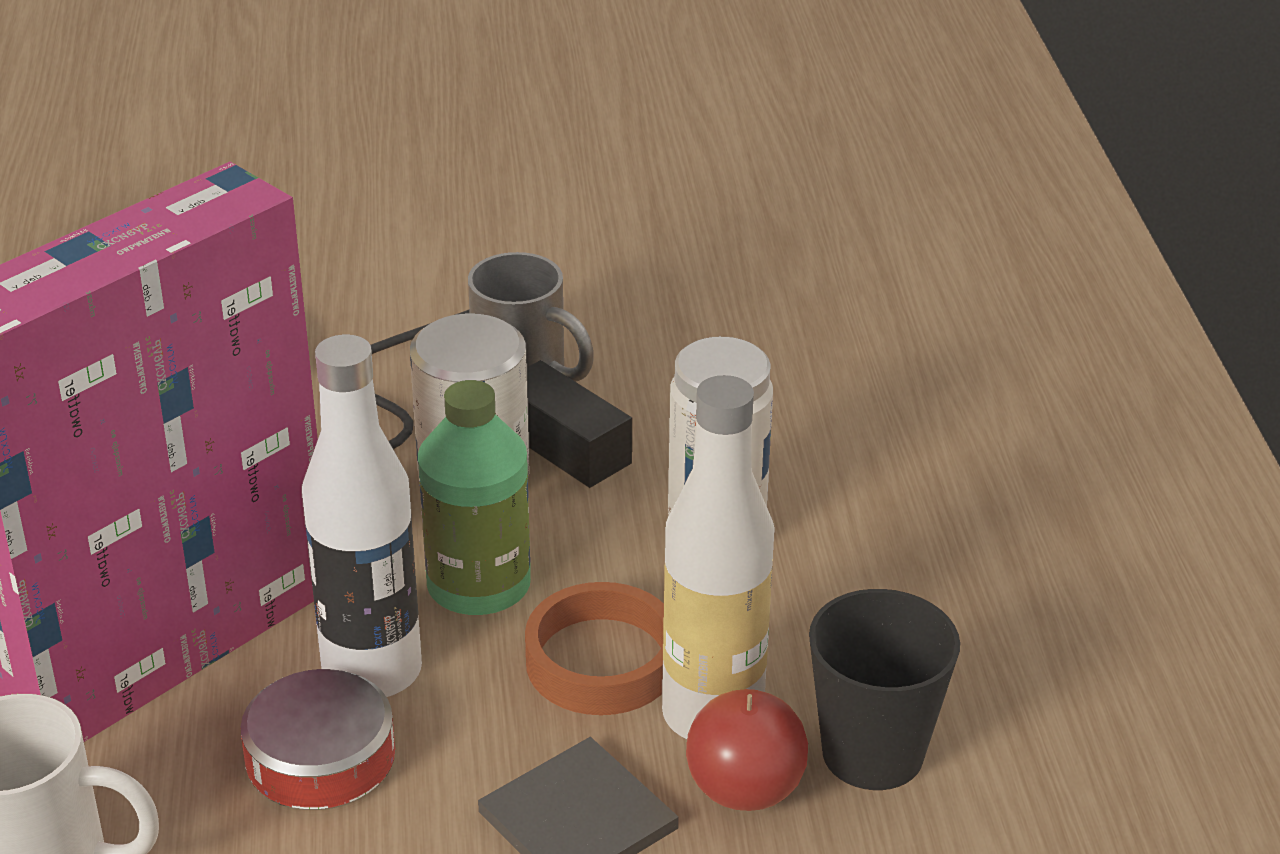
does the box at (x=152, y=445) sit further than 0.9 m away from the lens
Yes.
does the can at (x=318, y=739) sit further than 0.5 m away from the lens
Yes.
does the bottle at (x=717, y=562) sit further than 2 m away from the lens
No.
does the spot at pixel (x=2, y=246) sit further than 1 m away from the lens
Yes.
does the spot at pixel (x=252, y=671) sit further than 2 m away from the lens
No.
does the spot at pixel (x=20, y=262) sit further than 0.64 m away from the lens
Yes.
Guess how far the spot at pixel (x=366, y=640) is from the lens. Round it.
About 1.3 m.
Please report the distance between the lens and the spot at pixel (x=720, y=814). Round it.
About 1.2 m.
